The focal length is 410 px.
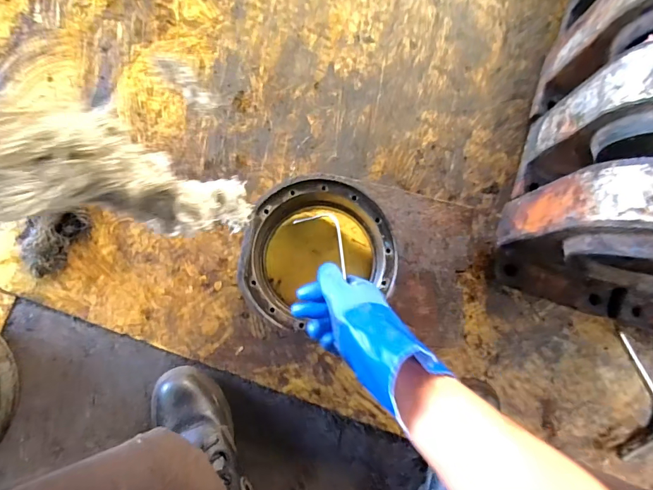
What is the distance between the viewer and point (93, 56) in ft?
2.190

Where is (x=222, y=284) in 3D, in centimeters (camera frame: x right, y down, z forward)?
(-16.7, 6.3, 65.2)

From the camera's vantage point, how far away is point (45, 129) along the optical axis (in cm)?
12.9

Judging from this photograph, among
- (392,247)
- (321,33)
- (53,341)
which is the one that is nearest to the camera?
(392,247)

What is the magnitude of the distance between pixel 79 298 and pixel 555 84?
84.5cm

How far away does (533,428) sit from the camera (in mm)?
698

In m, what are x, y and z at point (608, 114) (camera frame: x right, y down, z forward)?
(0.351, -0.163, 0.520)

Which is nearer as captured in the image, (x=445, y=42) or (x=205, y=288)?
(x=205, y=288)

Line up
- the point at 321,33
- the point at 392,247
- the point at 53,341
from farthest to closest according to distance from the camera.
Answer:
the point at 321,33 → the point at 53,341 → the point at 392,247

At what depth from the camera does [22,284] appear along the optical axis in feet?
2.031

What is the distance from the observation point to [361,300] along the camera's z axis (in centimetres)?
46.0

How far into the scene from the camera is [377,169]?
0.709m

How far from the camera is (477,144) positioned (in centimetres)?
73.5

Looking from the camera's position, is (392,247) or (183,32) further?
(183,32)

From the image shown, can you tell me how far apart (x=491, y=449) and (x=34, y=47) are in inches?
33.45

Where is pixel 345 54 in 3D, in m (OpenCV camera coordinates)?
(0.033, -0.335, 0.720)

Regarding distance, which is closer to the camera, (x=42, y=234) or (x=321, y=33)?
(x=42, y=234)

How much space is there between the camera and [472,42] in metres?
0.746

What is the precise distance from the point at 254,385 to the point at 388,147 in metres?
0.456

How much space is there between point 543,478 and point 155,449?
40.6cm

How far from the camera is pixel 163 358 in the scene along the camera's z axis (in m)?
0.635

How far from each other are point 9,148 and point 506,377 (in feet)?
2.462

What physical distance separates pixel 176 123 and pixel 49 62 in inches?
9.04
